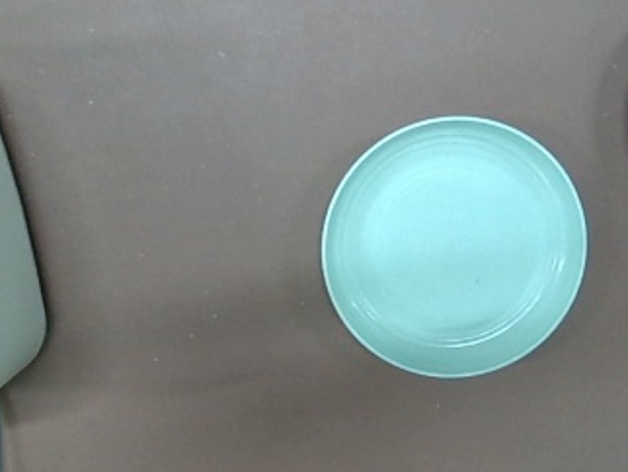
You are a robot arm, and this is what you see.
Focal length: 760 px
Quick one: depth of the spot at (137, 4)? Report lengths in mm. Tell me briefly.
About 562 mm from the camera.
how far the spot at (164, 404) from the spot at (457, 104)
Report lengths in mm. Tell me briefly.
Around 331 mm.
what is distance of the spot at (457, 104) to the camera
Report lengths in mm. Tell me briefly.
Its depth is about 573 mm.
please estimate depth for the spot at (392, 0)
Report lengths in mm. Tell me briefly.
Roughly 561 mm from the viewpoint.
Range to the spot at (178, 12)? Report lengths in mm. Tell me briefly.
563 mm, roughly.
